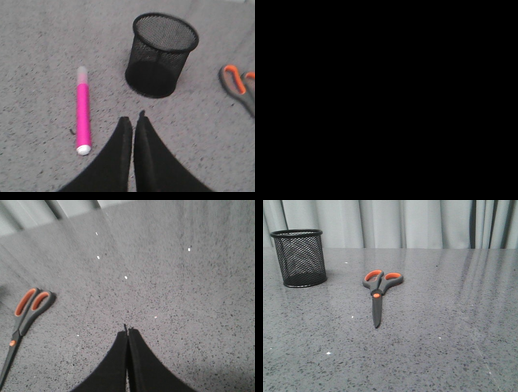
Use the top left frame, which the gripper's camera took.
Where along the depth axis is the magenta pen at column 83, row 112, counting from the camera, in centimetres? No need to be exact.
30 centimetres

